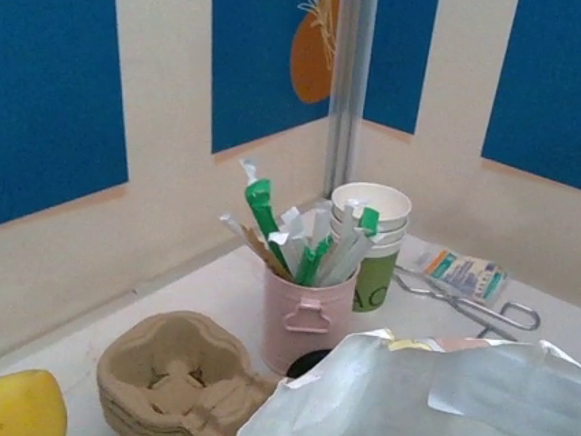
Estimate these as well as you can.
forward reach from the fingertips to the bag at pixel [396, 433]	4.1 inches
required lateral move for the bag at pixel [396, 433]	Right
